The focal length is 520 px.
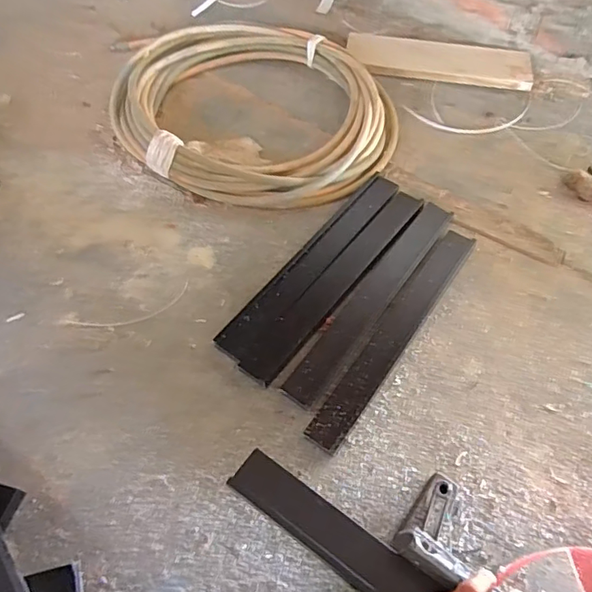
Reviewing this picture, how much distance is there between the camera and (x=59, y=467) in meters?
0.58

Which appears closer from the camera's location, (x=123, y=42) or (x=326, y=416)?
(x=326, y=416)

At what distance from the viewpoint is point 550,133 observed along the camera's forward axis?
0.89 meters

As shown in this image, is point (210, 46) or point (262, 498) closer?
point (262, 498)

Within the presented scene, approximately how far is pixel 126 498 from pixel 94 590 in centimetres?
9.0

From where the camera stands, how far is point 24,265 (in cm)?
73.4

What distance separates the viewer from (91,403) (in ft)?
2.05

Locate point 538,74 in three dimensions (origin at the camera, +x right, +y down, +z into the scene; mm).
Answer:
(469, -427, 988)

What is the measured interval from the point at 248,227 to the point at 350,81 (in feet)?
1.08

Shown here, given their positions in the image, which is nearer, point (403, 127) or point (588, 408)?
point (588, 408)

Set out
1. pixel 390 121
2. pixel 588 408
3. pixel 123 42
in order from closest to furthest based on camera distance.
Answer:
pixel 588 408 < pixel 390 121 < pixel 123 42

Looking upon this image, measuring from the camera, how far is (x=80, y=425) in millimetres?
610

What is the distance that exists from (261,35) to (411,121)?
311 millimetres

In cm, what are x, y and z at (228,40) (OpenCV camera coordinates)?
(-11.8, -45.3, 95.6)

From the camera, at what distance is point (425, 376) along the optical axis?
2.133ft

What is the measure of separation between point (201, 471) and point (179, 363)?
141mm

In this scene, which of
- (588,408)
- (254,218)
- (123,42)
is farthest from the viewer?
(123,42)

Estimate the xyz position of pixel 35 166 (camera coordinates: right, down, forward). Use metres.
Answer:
(-0.395, -0.196, 0.829)

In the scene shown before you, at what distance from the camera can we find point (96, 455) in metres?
0.59

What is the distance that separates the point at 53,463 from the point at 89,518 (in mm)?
78

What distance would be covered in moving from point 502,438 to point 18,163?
2.634ft

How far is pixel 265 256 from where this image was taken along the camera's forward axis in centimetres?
75.6

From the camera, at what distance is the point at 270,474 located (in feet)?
1.62
